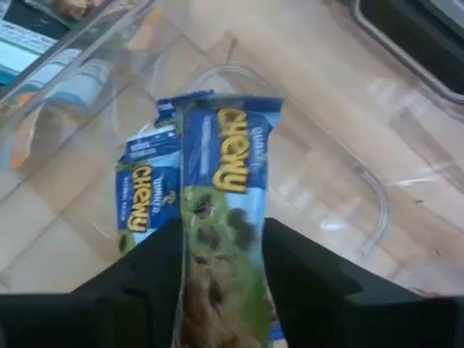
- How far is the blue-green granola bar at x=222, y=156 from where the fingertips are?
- 0.028 meters.
